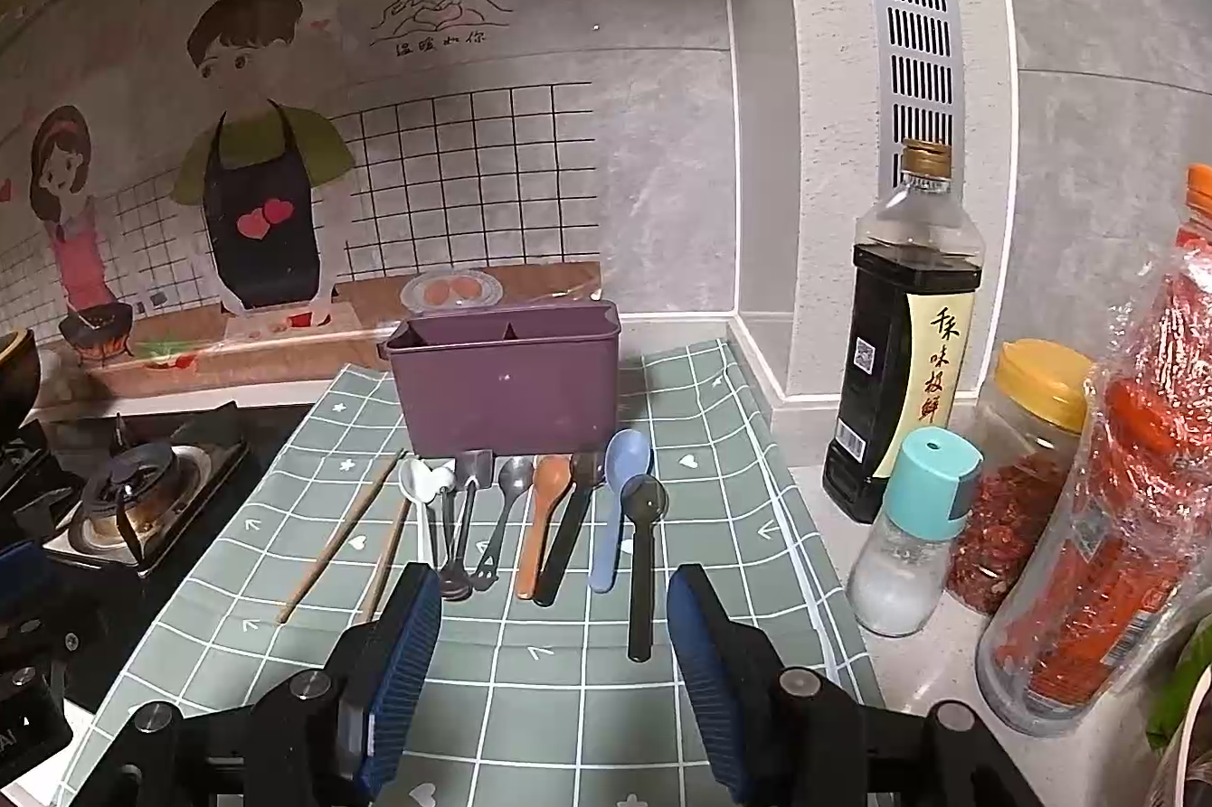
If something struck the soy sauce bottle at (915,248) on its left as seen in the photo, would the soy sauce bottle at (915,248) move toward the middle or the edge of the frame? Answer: the edge
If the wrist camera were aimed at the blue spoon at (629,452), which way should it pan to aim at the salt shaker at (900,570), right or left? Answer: right
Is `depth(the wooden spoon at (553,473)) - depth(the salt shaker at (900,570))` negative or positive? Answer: positive
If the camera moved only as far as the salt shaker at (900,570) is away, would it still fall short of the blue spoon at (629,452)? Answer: yes
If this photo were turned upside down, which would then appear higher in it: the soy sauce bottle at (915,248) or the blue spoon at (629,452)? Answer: the blue spoon
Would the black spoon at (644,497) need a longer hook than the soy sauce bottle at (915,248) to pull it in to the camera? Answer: yes
